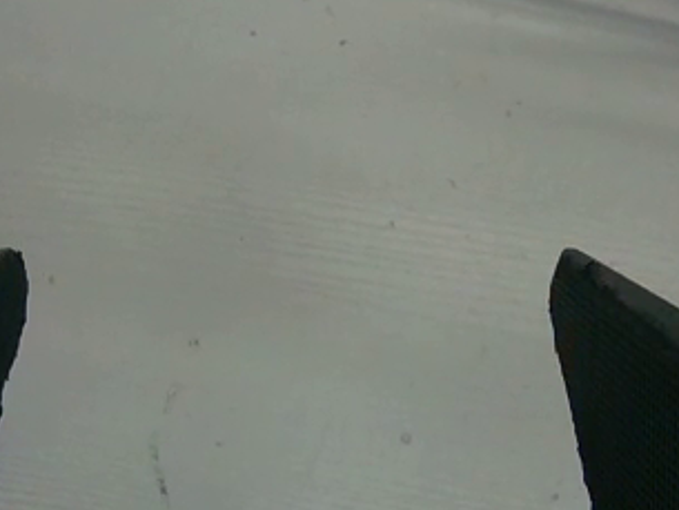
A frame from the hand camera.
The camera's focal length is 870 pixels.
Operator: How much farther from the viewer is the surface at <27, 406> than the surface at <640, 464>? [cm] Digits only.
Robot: 22.7
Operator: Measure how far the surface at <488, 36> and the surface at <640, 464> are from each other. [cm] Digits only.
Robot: 29.4
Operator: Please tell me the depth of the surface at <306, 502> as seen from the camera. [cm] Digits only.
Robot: 34.5
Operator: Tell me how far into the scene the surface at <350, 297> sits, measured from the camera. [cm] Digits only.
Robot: 35.6
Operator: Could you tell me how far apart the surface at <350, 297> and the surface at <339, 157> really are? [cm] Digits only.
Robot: 5.8
